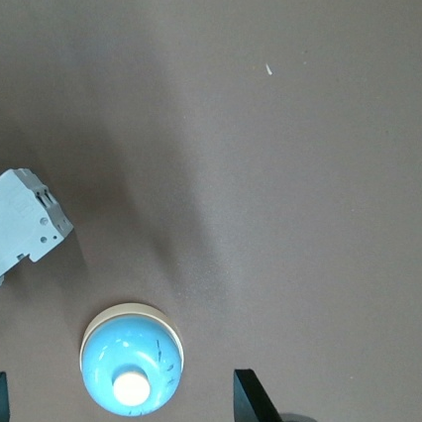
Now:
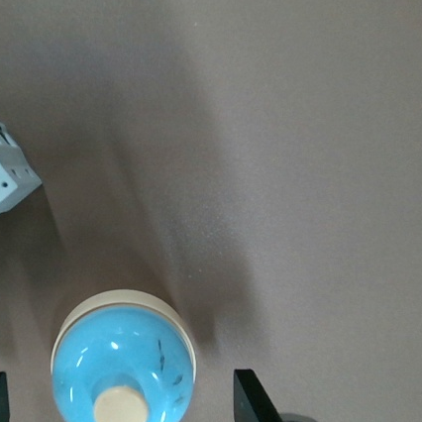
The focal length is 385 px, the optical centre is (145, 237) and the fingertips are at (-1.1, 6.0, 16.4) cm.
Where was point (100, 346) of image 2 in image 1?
[116, 344]
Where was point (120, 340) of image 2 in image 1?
[130, 340]
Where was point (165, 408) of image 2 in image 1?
[161, 387]
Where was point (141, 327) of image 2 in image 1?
[144, 331]
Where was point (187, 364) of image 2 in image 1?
[177, 356]
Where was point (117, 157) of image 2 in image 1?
[127, 209]
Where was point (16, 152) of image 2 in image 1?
[57, 207]
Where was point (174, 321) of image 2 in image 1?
[168, 326]
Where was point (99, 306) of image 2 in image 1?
[115, 316]
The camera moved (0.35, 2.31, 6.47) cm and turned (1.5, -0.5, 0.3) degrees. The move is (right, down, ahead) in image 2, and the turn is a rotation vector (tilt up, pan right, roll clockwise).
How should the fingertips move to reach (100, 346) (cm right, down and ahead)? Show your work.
In image 1: (116, 344)
Lens distortion: small
Without the rotation = (116, 344) rotated by (-1.5, 0.5, -0.3) degrees = (120, 355)
Disparity in x = 120 - 100 = 20 px
Pixels from centre = 120 - 145 = -25 px
Depth = (focal length × move right - pixels from centre × move ahead) / disparity = (385 × 0.35 - (-25) × 6.47) / 20 = (134.75 - (-161.75)) / 20 = 296.5 / 20 = 14.8 cm
Right of the camera = (x - centre x) × depth / focal length = (100 - 145) × 14.8 / 385 = -1.7 cm
Down from the camera = (y - centre y) × depth / focal length = (346 - 237) × 14.8 / 385 = 4.2 cm
Offset = (right, down, depth) - fingertips = (-1.7, 4.2, 14.8) - (-1.1, 6.0, 16.4) = (-0.6, -1.8, -1.6) cm
Between the fingers? no
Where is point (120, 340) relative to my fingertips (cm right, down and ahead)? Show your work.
In image 1: (130, 340)
Lens distortion: small
Without the rotation = (130, 340) rotated by (-1.5, 0.5, -0.3) degrees = (134, 351)
Disparity in x = 134 - 120 = 14 px
Pixels from centre = 134 - 145 = -11 px
Depth = (focal length × move right - pixels from centre × move ahead) / disparity = (385 × 0.35 - (-11) × 6.47) / 14 = (134.75 - (-71.17)) / 14 = 205.92 / 14 = 14.7 cm
Right of the camera = (x - centre x) × depth / focal length = (120 - 145) × 14.7 / 385 = -1.0 cm
Down from the camera = (y - centre y) × depth / focal length = (340 - 237) × 14.7 / 385 = 3.9 cm
Offset = (right, down, depth) - fingertips = (-1.0, 3.9, 14.7) - (-1.1, 6.0, 16.4) = (0.1, -2.1, -1.7) cm
Between the fingers? no
